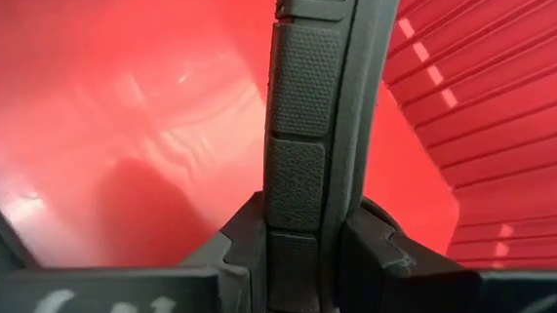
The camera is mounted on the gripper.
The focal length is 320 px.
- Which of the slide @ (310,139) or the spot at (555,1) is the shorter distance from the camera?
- The slide @ (310,139).
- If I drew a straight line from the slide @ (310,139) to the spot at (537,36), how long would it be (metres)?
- ~0.340 metres.
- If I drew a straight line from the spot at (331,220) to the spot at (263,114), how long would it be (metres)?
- ~0.209 metres.
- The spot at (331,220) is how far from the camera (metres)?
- ~0.080 metres.
